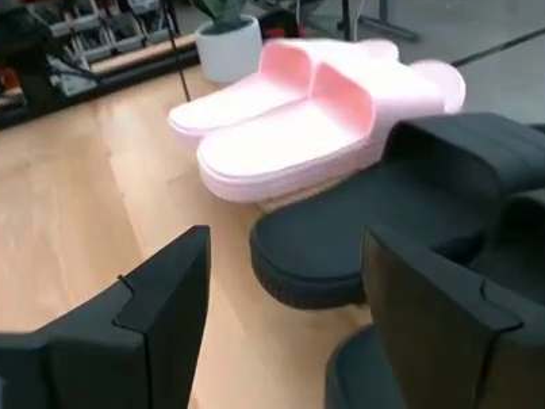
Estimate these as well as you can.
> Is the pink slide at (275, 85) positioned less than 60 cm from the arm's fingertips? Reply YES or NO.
YES
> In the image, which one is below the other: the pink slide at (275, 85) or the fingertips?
the fingertips
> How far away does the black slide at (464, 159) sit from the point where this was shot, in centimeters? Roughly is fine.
about 24 cm
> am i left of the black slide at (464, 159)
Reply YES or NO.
YES
